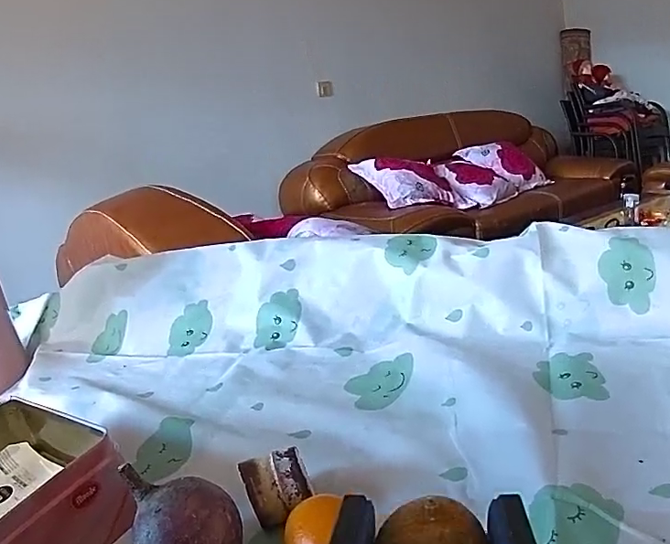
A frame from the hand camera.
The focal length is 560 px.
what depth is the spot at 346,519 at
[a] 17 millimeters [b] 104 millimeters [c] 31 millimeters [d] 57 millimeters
b
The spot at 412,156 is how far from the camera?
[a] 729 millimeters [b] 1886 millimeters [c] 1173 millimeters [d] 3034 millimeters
d
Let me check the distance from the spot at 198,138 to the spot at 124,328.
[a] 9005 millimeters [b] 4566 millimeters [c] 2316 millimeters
c
